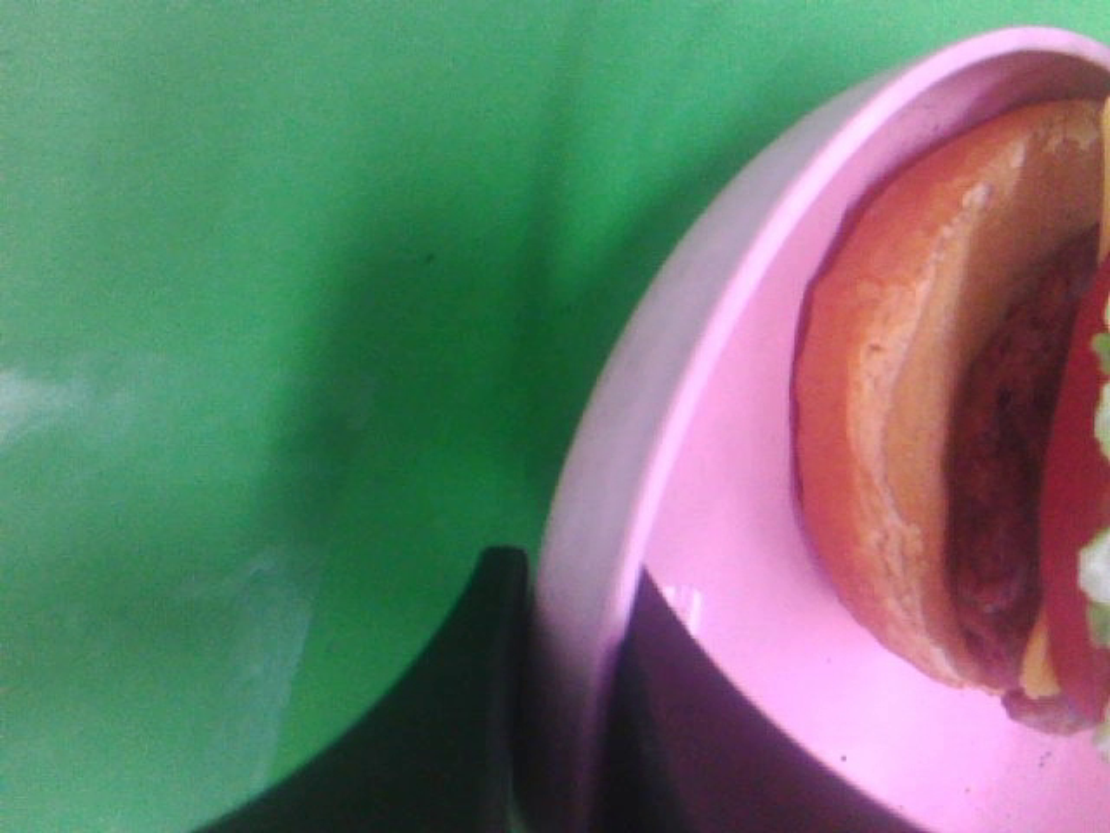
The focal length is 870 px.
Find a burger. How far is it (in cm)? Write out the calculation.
Pixel: (947, 436)
Opposite edges: (951, 139), (951, 684)
Size in the image = 684 − 139 = 545 px
Real size ≈ 8.5 cm
Distance from the camera = focal length × real size ÷ size in the image = 870 × 8.5 ÷ 545 = 13.6 cm
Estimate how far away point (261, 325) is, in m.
0.138
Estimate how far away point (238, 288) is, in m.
0.136
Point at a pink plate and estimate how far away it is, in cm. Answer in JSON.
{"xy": [731, 519], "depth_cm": 14.1}
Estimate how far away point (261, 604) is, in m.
0.143
